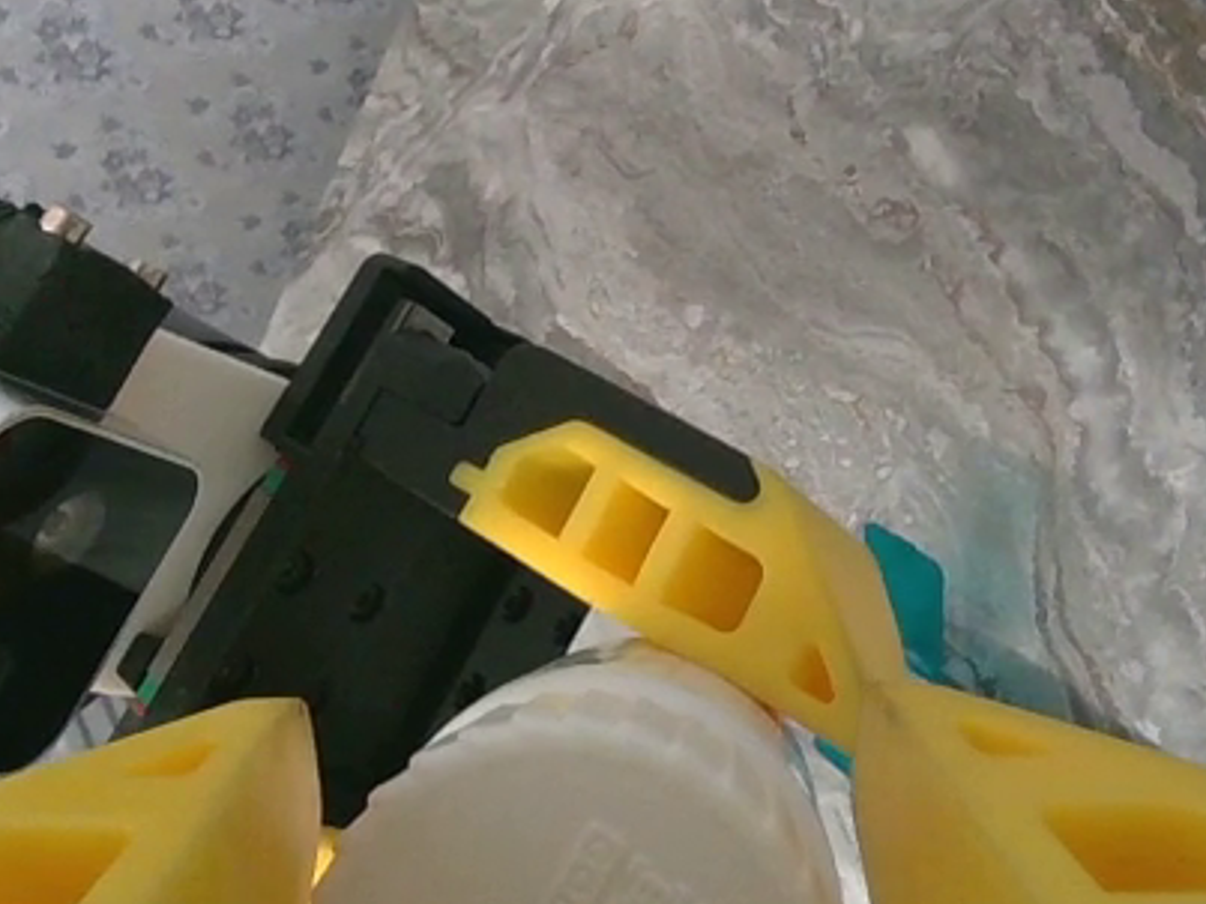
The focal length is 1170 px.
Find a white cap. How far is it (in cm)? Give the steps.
Position in the image: (605, 848)
Endpoints: (348, 833), (821, 833)
Size in pixels = 821 - 348 = 473 px
Actual size: about 3.8 cm
Distance from the camera = focal length * actual size / size in pixels = 1170 * 3.8 / 473 = 9.4 cm
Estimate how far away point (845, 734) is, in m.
0.132
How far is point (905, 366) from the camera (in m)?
0.390
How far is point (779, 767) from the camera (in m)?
0.101
